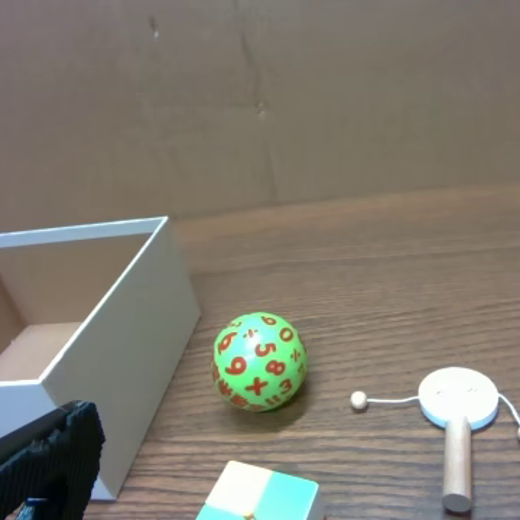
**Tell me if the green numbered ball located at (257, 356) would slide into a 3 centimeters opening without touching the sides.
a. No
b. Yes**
a. No

